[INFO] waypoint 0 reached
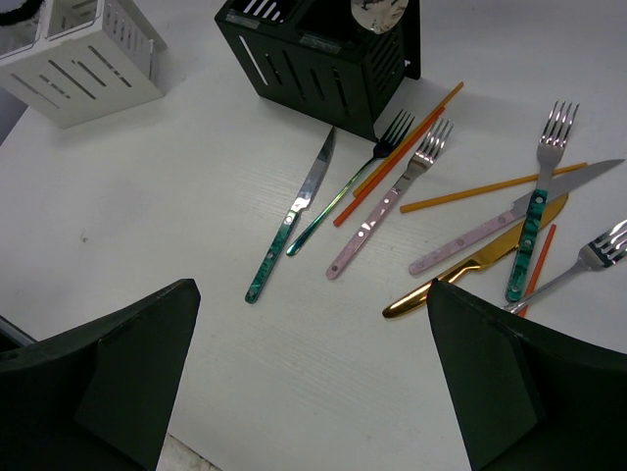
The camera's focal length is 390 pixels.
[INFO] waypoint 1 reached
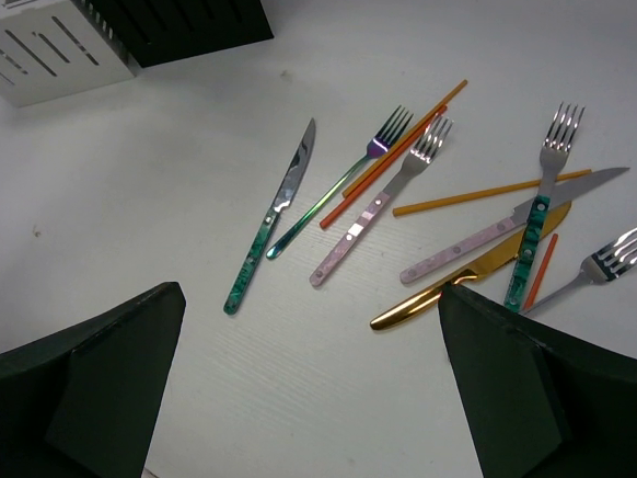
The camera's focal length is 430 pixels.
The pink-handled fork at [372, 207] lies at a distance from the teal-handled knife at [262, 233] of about 0.113 metres.
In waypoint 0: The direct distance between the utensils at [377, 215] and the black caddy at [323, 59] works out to 0.164 metres.
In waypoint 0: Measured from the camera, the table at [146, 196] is 0.518 metres away.
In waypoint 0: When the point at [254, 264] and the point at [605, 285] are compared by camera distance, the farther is the point at [254, 264].
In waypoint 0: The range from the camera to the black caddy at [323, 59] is 0.363 metres.
